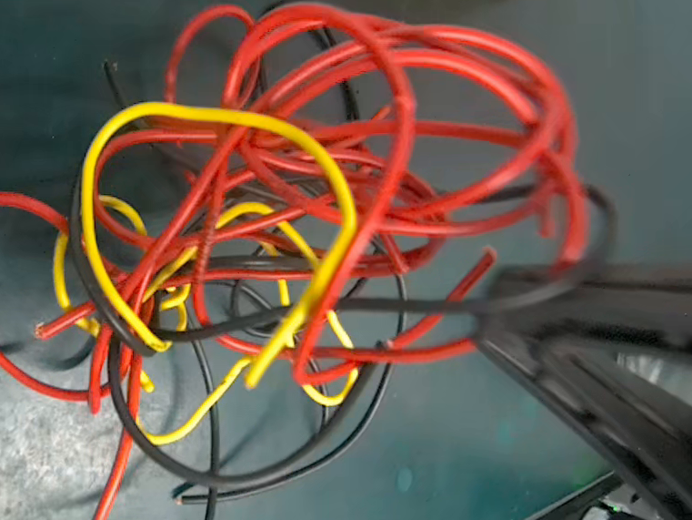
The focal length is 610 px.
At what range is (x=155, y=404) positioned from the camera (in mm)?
224

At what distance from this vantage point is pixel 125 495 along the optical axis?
0.711ft

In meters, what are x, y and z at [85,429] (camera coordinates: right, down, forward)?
(-0.091, 0.057, 0.202)

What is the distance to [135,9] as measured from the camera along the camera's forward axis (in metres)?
0.207

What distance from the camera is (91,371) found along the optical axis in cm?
20.1

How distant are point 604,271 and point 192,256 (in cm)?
9.4

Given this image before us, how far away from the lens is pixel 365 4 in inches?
11.52

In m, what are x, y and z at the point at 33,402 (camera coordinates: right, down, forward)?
(-0.104, 0.045, 0.186)

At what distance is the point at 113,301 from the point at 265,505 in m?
0.153

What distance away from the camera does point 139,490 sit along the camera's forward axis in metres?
0.221

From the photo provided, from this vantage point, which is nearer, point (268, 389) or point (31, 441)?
point (31, 441)

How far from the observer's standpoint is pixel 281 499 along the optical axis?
27.8cm

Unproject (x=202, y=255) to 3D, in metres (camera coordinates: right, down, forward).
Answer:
(-0.039, -0.001, 0.165)

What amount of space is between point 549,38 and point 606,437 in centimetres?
28.6

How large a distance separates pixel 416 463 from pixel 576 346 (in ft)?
0.664

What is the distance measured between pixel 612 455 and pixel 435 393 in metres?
0.193

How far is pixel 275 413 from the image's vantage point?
0.889 ft

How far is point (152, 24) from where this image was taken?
212 mm

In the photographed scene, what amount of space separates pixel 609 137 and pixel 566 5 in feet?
0.292
